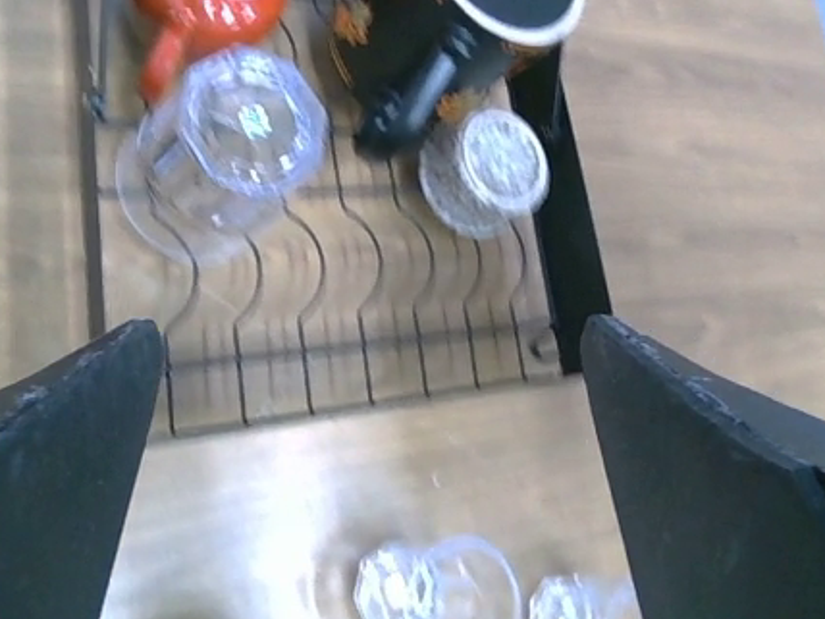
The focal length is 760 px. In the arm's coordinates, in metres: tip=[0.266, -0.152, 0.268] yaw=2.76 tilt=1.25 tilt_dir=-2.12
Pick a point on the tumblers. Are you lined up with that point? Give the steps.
Tumblers: pixel (459, 608)
Spot straight below the gripper: (139, 436)
Gap right in the picture ≈ 0.185 m
Gap up in the picture ≈ -0.088 m
Picture right, in the arm's axes = (cos(yaw), sin(yaw)) = (cos(2.76), sin(2.76)) = (-0.928, 0.372)
Picture up, in the arm's axes = (-sin(yaw), cos(yaw)) = (-0.372, -0.928)
Move = gap right × picture right + gap up × picture up = 0.185 × (-0.928, 0.372) + (-0.088) × (-0.372, -0.928) = (-0.139, 0.150) m
New position = tip + move = (0.266, -0.152) + (-0.139, 0.150) = (0.127, -0.002) m
Distance to move = √((-0.139)² + 0.150²) = 0.205 m
Lined up (within 0.02 m)? 0.205 ≥ 0.02, so no
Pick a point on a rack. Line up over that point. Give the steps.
Rack: pixel (565, 242)
Spot straight below the gripper: (139, 436)
Gap right in the picture ≈ 0.239 m
Gap up in the picture ≈ 0.123 m
Picture right, in the arm's axes = (cos(yaw), sin(yaw)) = (cos(2.76), sin(2.76)) = (-0.928, 0.372)
Picture up, in the arm's axes = (-sin(yaw), cos(yaw)) = (-0.372, -0.928)
Move = gap right × picture right + gap up × picture up = 0.239 × (-0.928, 0.372) + 0.123 × (-0.372, -0.928) = (-0.268, -0.025) m
New position = tip + move = (0.266, -0.152) + (-0.268, -0.025) = (-0.002, -0.177) m
Distance to move = √((-0.268)² + (-0.025)²) = 0.269 m
Lined up before the move (within 0.02 m)? 0.269 ≥ 0.02, so no
